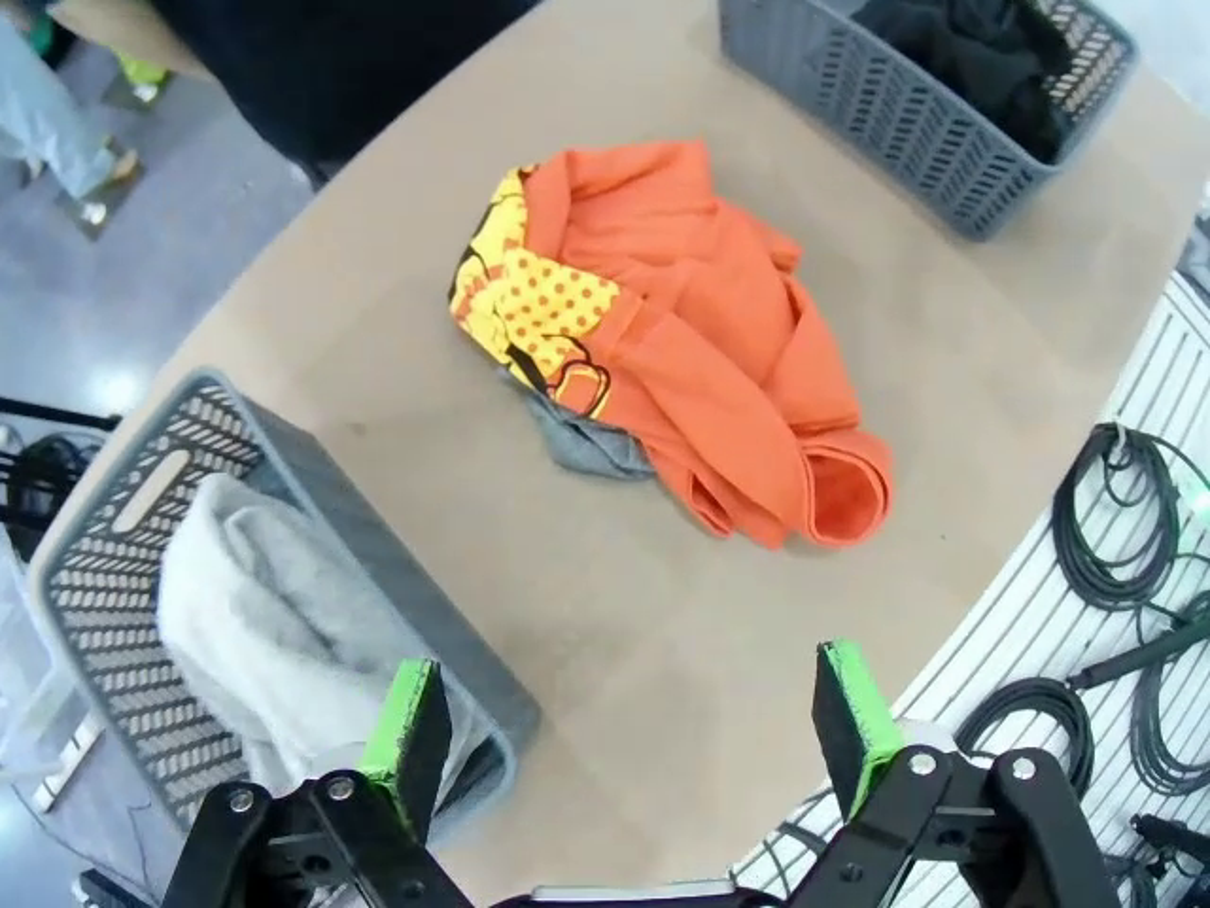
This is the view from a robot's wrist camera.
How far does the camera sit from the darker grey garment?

44.4 centimeters

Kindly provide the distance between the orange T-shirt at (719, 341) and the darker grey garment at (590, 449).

11.0 centimeters

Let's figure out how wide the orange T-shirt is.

16.6 centimeters

